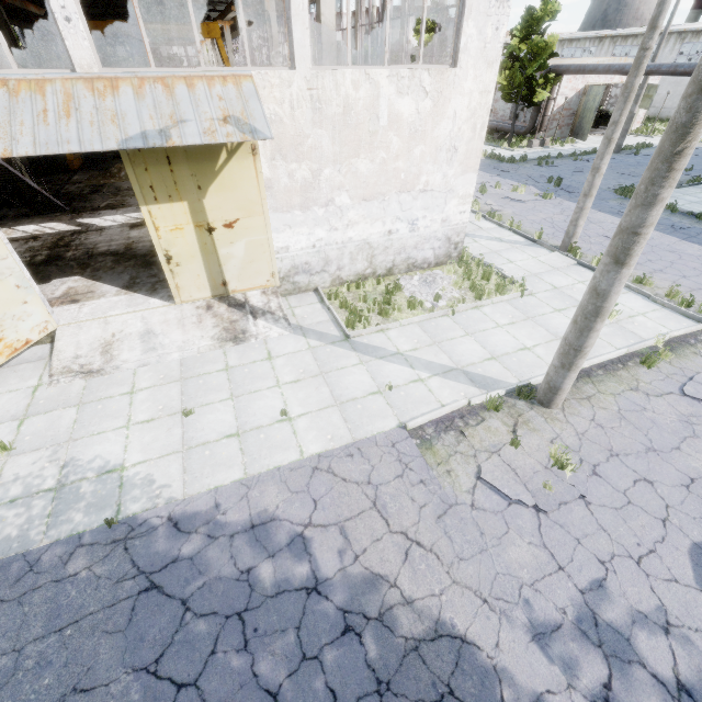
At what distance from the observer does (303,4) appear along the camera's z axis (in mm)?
6992

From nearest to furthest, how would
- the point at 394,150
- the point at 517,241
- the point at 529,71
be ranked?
the point at 394,150 < the point at 517,241 < the point at 529,71

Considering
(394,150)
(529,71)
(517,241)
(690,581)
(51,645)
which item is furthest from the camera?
(529,71)

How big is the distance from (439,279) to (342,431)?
644 cm

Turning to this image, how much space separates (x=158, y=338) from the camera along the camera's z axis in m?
8.83

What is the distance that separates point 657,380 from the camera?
7.78m

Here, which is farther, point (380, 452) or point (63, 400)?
point (63, 400)

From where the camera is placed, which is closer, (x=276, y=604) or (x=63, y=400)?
(x=276, y=604)

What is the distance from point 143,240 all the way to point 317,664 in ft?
46.1

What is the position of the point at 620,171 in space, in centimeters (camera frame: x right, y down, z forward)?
(1715, -1142, 2236)

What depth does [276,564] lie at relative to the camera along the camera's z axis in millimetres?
4969

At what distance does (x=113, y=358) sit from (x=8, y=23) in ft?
77.0

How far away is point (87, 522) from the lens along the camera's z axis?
5.44 meters

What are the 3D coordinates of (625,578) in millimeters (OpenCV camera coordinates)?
(3755, 3110, 4797)

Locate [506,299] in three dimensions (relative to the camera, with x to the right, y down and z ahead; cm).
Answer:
(461, -151, 1042)

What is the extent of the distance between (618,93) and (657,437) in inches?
2281

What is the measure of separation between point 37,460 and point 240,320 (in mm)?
4938

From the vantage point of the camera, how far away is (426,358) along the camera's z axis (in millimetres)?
8414

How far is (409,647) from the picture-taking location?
425cm

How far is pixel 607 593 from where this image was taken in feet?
15.3

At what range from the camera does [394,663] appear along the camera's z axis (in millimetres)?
4141

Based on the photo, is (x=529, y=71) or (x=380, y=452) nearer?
(x=380, y=452)

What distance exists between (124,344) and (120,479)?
3871 millimetres
